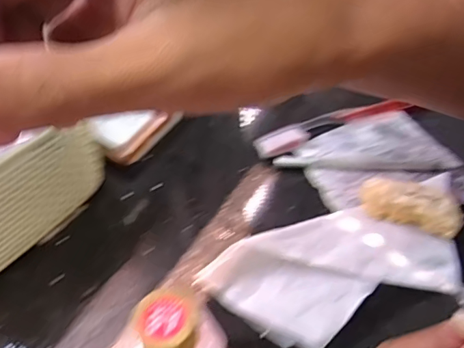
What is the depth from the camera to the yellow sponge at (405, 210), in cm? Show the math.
Edges: (360, 188), (463, 218)
Real size parallel to the image plane ≈ 7.3 cm
Size in the image = √((463 - 360)² + (218 - 188)²) = 107 px
Focal length ≈ 460 px
Distance from the camera = focal length × real size / size in the image = 460 × 7.3 / 107 = 31.4 cm
